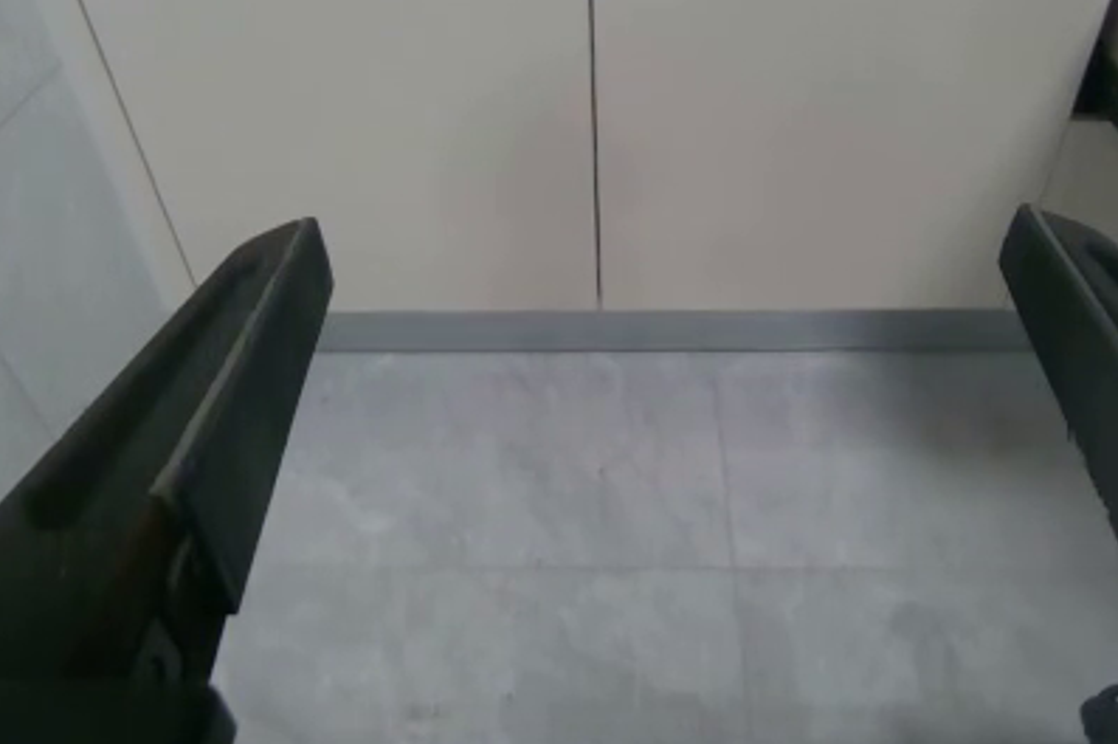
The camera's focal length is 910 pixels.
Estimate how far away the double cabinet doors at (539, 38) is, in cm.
75.3
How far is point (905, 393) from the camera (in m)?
1.009
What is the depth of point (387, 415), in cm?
98.7
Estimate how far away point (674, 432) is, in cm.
97.1
